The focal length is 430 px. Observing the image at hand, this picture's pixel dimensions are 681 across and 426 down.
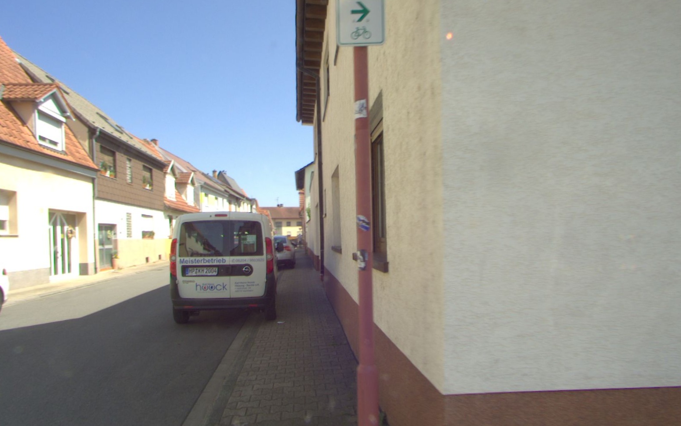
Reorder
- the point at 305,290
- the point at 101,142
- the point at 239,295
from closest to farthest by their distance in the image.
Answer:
the point at 239,295 < the point at 305,290 < the point at 101,142

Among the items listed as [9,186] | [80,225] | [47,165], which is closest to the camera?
[9,186]

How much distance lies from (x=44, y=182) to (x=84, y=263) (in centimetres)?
406

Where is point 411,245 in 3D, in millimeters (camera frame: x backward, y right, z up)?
(-2729, 445, -201)

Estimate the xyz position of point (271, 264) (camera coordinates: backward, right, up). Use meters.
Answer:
(-7.03, -1.15, -0.82)

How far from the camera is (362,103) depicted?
2247 millimetres

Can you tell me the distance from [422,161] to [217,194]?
4191 centimetres

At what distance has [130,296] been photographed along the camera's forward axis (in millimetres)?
10367

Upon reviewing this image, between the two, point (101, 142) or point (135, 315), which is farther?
point (101, 142)

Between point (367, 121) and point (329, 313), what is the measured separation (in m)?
5.88

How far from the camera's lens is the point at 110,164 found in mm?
19501

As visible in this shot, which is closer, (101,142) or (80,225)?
(80,225)

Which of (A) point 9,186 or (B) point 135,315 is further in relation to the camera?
(A) point 9,186

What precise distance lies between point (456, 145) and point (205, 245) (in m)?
6.02

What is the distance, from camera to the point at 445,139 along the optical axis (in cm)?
213

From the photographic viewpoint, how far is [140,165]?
22.8m

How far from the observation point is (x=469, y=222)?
206cm

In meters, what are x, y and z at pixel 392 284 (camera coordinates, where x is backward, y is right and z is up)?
(-3.04, 0.37, -0.49)

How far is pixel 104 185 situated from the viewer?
18.3 meters

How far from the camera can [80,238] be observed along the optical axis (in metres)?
16.7

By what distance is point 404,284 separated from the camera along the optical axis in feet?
9.33

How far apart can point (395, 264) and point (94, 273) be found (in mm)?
17646

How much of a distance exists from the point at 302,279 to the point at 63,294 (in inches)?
272
